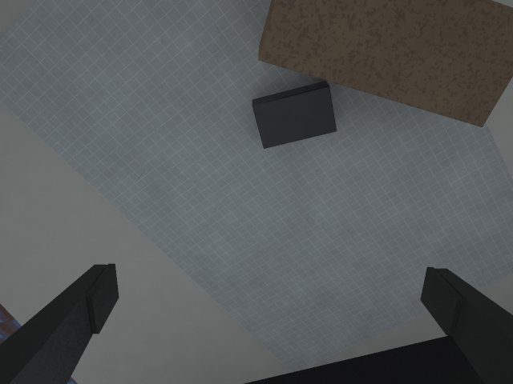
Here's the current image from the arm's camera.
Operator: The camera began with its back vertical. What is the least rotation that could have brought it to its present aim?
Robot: 62°
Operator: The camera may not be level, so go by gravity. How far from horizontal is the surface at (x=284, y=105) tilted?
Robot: 0°
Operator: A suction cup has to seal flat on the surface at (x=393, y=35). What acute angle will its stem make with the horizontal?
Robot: 90°
